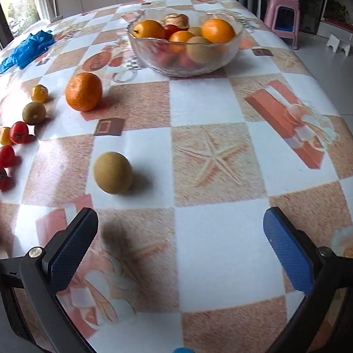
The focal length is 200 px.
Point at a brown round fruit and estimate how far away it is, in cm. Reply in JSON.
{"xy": [112, 172], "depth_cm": 11.3}
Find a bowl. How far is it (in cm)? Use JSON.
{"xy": [185, 64], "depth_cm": 17.2}
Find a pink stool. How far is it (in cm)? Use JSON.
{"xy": [282, 17], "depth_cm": 116.4}
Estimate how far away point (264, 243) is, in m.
0.105
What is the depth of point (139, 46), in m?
0.166
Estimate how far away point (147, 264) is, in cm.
10.3
